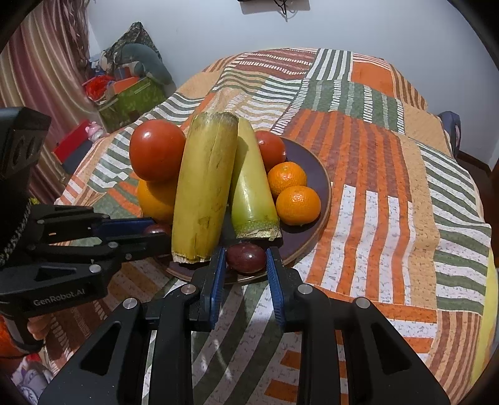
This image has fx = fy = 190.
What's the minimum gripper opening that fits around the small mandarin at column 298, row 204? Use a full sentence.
The small mandarin at column 298, row 204 is approximately 34 mm in width.
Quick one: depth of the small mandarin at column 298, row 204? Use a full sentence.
Measured from the camera, the small mandarin at column 298, row 204 is 135 mm away.
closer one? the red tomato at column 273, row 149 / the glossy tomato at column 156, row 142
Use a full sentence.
Between the red tomato at column 273, row 149 and the glossy tomato at column 156, row 142, the lens is nearest to the glossy tomato.
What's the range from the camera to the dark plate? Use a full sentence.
The scene depth at the dark plate is 137 mm.
